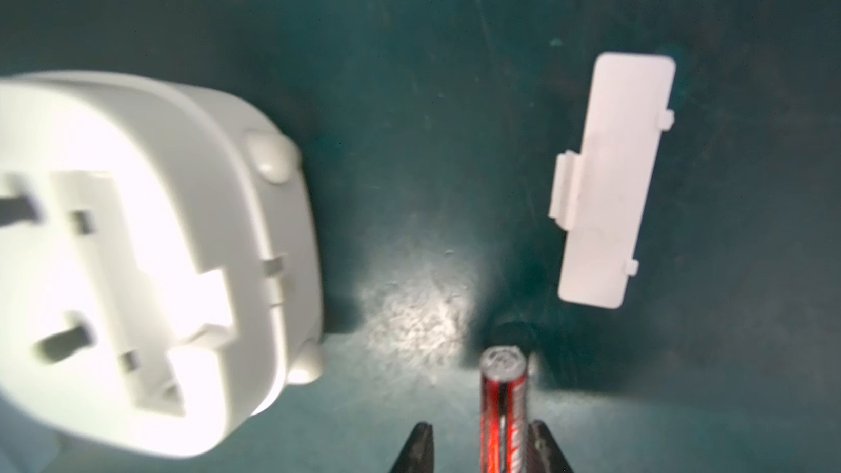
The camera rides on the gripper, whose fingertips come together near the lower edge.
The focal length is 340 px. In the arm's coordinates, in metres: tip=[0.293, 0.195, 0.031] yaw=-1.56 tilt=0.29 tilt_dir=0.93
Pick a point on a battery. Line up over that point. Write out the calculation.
Battery: pixel (503, 427)
Spot straight below the gripper: (478, 422)
Error right in the picture ~ 0.007 m
Error up in the picture ~ 0.000 m
Picture right, in the arm's axes = (cos(yaw), sin(yaw)) = (cos(-1.56), sin(-1.56)) = (0.011, -1.000)
Picture up, in the arm's axes = (-sin(yaw), cos(yaw)) = (1.000, 0.011)
Move = error right * picture right + error up * picture up = 0.007 * (0.011, -1.000) + 0.000 * (1.000, 0.011) = (0.000, -0.007) m
New position = tip + move = (0.293, 0.195) + (0.000, -0.007) = (0.293, 0.188) m
Distance to move = sqrt(0.000**2 + (-0.007)**2) = 0.007 m
Lined up to begin with (within 0.02 m)? 0.007 < 0.02, so yes
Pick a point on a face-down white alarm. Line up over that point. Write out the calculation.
Face-down white alarm: pixel (129, 267)
Spot straight below the gripper: (478, 422)
Error right in the picture ~ -0.076 m
Error up in the picture ~ 0.049 m
Picture right, in the arm's axes = (cos(yaw), sin(yaw)) = (cos(-1.56), sin(-1.56)) = (0.011, -1.000)
Picture up, in the arm's axes = (-sin(yaw), cos(yaw)) = (1.000, 0.011)
Move = error right * picture right + error up * picture up = -0.076 * (0.011, -1.000) + 0.049 * (1.000, 0.011) = (0.048, 0.077) m
New position = tip + move = (0.293, 0.195) + (0.048, 0.077) = (0.341, 0.272) m
Distance to move = sqrt(0.048**2 + 0.077**2) = 0.091 m
Lined up to begin with (within 0.02 m)? 0.091 >= 0.02, so no
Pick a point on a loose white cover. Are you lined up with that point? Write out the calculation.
Loose white cover: pixel (609, 188)
Spot straight below the gripper: (478, 422)
Error right in the picture ~ 0.031 m
Error up in the picture ~ 0.065 m
Picture right, in the arm's axes = (cos(yaw), sin(yaw)) = (cos(-1.56), sin(-1.56)) = (0.011, -1.000)
Picture up, in the arm's axes = (-sin(yaw), cos(yaw)) = (1.000, 0.011)
Move = error right * picture right + error up * picture up = 0.031 * (0.011, -1.000) + 0.065 * (1.000, 0.011) = (0.065, -0.030) m
New position = tip + move = (0.293, 0.195) + (0.065, -0.030) = (0.358, 0.165) m
Distance to move = sqrt(0.065**2 + (-0.030)**2) = 0.072 m
Lined up (within 0.02 m)? 0.072 >= 0.02, so no
